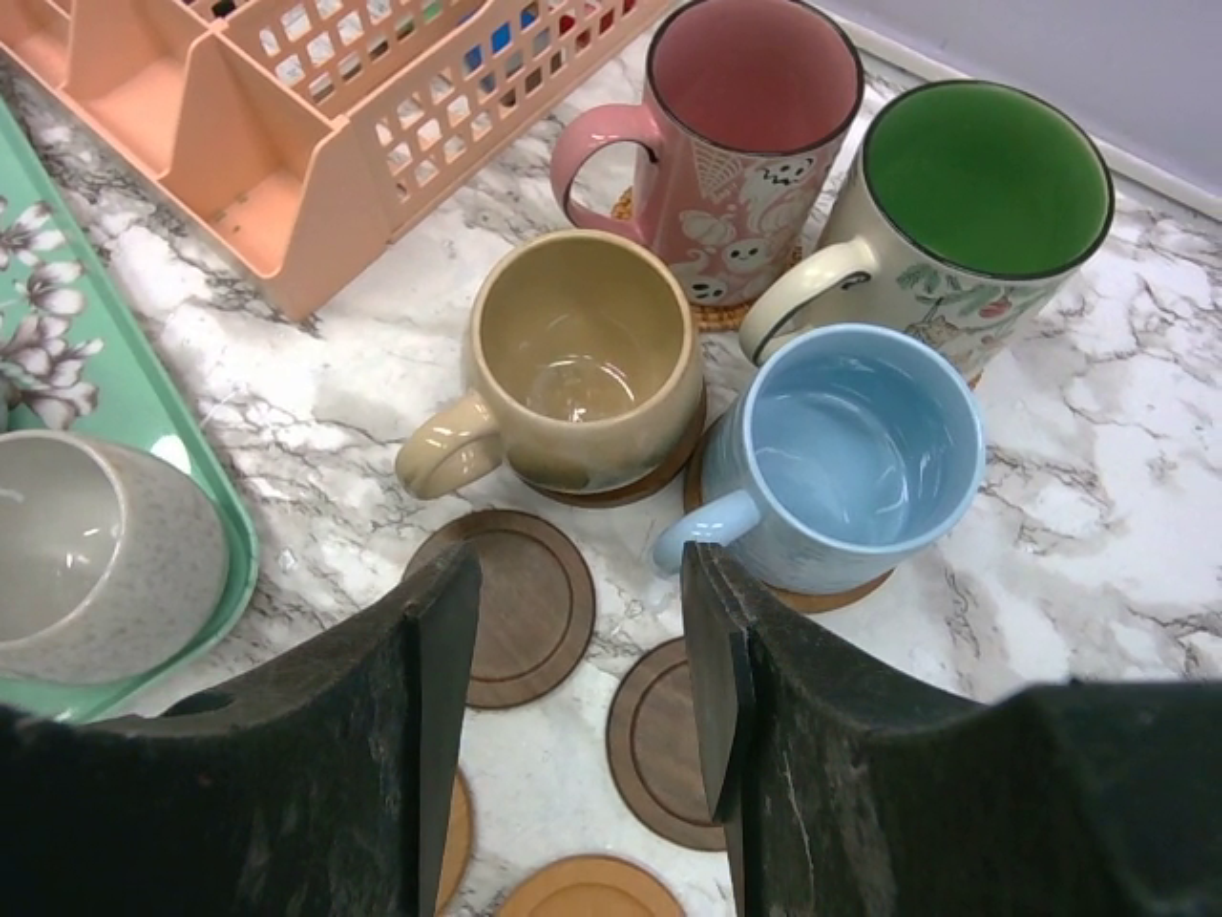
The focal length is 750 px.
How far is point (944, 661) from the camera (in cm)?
34.8
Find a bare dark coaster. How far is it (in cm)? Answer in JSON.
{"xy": [537, 597], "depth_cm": 34.2}
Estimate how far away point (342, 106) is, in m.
0.422
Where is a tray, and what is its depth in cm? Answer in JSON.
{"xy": [79, 358], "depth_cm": 37.0}
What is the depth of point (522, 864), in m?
0.312
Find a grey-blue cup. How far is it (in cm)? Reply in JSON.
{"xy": [846, 459], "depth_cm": 35.9}
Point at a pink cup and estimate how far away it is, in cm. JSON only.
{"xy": [745, 115], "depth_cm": 33.0}
